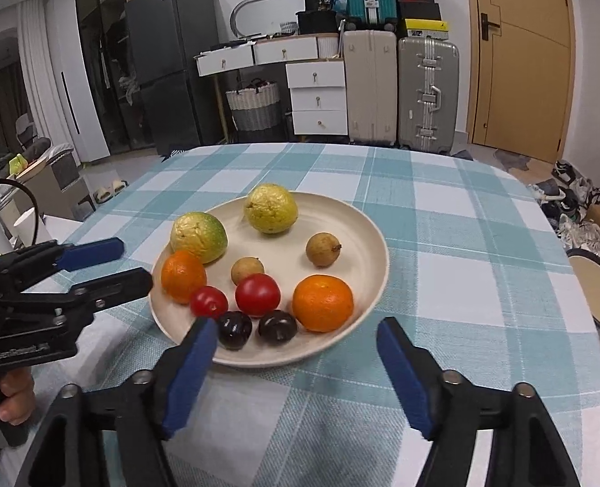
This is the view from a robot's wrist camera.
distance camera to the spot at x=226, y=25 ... 180 centimeters
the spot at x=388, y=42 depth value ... 127 centimeters
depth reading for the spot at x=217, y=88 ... 188 centimeters
